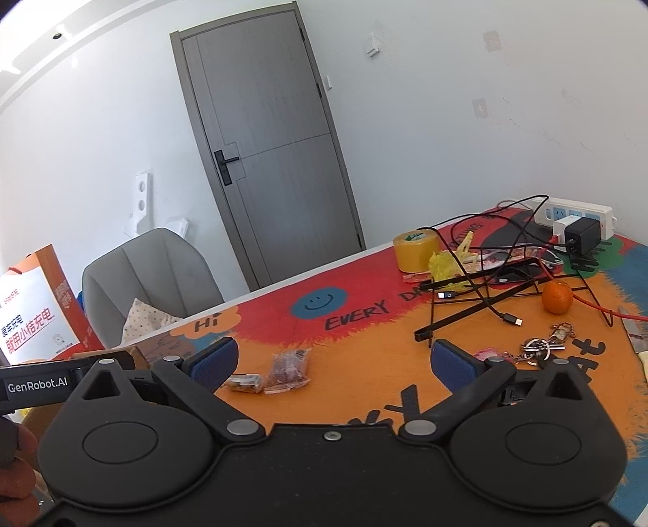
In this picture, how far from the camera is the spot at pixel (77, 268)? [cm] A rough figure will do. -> 159
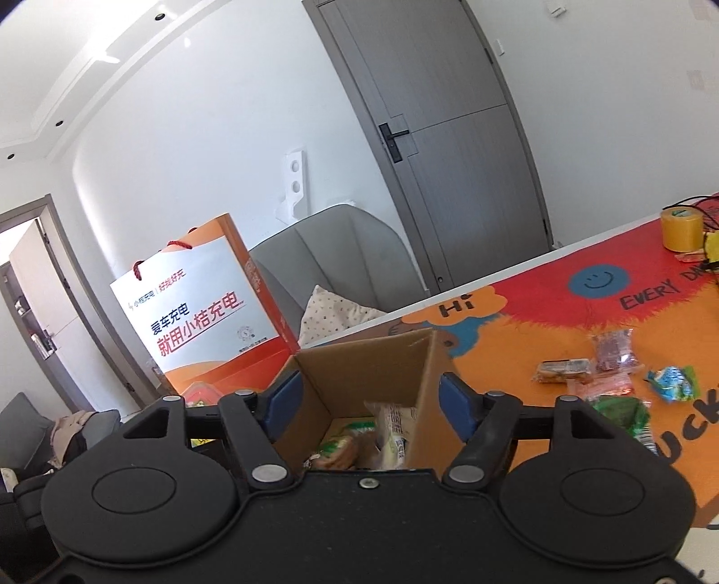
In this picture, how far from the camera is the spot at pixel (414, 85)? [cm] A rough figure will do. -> 157
